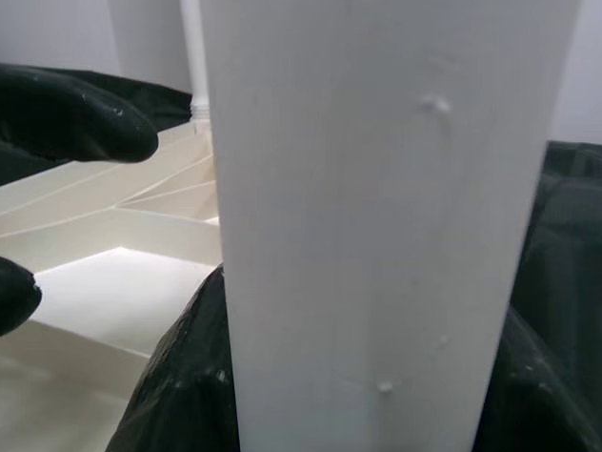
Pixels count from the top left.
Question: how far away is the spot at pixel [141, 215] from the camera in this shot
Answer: Somewhere near 11.6 in.

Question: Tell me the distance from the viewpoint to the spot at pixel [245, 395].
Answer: The depth is 2.4 in.

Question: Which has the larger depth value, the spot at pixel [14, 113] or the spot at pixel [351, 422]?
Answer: The spot at pixel [14, 113].

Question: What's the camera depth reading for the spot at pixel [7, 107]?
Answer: Roughly 4.4 in from the viewpoint.

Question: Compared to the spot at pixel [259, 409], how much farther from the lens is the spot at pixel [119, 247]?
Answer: Roughly 9.0 in farther from the camera.

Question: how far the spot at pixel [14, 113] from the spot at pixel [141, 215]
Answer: roughly 7.4 in

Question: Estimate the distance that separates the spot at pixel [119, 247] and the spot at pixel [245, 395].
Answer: approx 10.3 in

